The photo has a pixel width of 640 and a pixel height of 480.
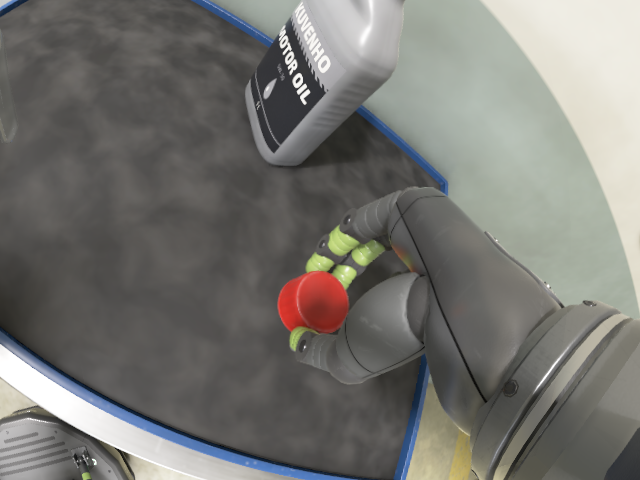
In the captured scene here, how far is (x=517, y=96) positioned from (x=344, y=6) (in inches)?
11.39

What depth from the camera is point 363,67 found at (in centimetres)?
20.5

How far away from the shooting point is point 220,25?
353 millimetres

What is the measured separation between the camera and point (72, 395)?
0.18 m

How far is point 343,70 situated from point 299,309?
6.61 inches

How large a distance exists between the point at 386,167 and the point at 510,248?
1.190 ft

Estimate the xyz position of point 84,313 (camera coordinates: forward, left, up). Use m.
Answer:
(0.181, 0.169, -0.053)

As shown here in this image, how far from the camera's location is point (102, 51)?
245 millimetres

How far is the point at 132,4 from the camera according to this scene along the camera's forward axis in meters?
0.28

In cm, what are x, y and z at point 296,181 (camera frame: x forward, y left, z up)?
(33.2, 2.5, 6.2)

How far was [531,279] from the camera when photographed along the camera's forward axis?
0.07m

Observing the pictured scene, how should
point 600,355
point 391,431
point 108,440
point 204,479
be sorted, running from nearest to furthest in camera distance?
point 600,355, point 108,440, point 204,479, point 391,431

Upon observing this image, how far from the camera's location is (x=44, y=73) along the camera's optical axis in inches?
7.93

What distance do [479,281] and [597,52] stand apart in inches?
16.74

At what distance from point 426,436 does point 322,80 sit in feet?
6.20

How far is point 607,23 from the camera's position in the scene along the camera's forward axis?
206 millimetres

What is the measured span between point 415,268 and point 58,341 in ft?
0.76

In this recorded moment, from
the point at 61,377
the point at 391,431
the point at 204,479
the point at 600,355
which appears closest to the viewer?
the point at 600,355

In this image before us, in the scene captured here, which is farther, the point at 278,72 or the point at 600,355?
the point at 278,72

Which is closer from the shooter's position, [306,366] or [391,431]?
[306,366]

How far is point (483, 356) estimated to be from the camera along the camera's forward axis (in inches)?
2.57

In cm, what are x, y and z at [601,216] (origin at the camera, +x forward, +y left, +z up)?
(43.0, -52.4, 4.4)

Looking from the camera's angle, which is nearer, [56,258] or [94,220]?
[56,258]
